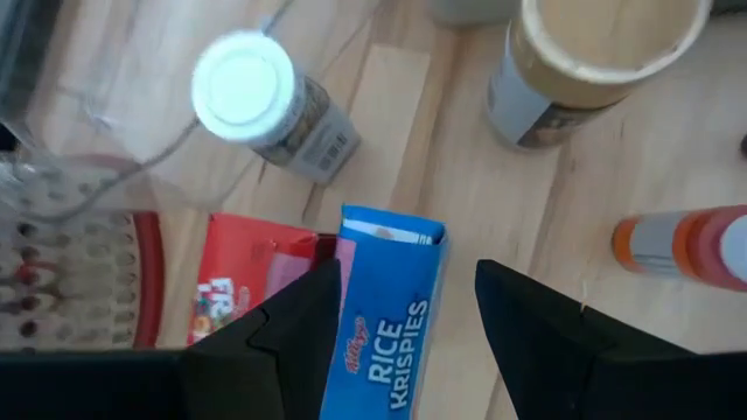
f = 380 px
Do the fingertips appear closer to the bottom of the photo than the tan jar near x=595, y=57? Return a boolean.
True.
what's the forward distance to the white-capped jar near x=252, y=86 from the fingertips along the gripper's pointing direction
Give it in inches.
2.4 in.
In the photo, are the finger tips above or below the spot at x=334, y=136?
Below.
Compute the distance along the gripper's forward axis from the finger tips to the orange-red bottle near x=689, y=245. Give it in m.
0.048 m.
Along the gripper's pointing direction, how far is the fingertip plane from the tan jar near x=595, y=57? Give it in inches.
1.7 in.
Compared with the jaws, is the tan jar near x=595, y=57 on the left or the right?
Right.
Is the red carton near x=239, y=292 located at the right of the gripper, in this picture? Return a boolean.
False
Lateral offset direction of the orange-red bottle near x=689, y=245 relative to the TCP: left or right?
Right.
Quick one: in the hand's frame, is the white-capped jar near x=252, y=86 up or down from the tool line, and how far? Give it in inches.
Up by 2.0 in.
